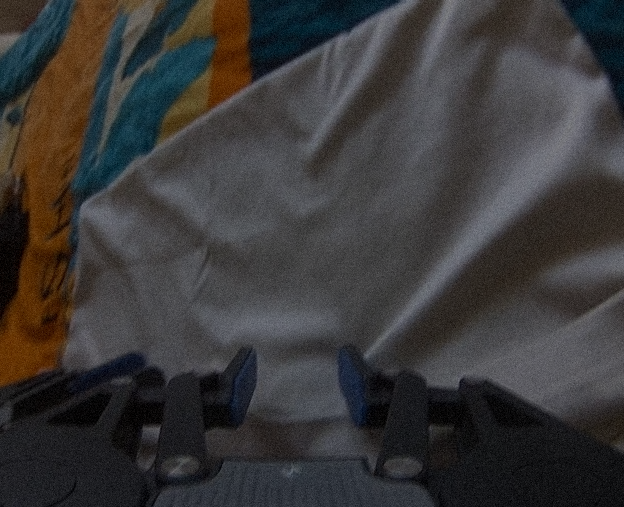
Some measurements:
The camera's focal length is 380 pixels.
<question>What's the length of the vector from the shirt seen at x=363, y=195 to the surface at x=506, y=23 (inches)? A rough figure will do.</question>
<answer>Close to 5in.</answer>
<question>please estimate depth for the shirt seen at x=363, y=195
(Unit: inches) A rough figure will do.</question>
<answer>I'd estimate 7in.</answer>
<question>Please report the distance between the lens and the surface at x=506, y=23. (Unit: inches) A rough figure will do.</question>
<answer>About 6in from the camera.</answer>
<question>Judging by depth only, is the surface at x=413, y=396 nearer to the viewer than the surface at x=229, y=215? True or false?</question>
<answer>true</answer>
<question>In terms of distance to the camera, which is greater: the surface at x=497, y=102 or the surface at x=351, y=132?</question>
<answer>The more distant is the surface at x=351, y=132.</answer>
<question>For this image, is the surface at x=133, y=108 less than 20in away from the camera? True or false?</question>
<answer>true</answer>
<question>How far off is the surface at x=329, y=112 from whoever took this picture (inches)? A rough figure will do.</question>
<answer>The surface at x=329, y=112 sits about 8in away.</answer>
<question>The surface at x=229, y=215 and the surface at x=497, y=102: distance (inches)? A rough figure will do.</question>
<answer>~6in</answer>
